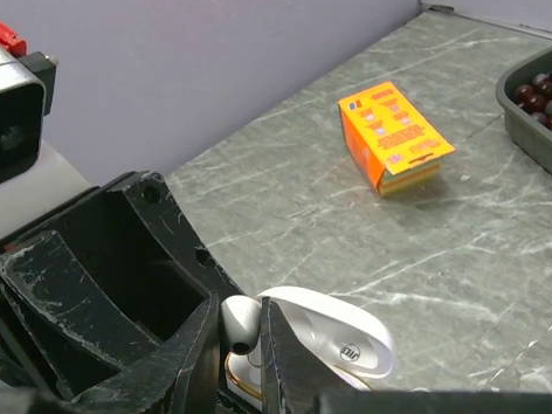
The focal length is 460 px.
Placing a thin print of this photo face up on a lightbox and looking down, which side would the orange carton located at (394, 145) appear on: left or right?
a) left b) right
b) right
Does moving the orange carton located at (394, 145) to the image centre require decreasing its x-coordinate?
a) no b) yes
b) yes
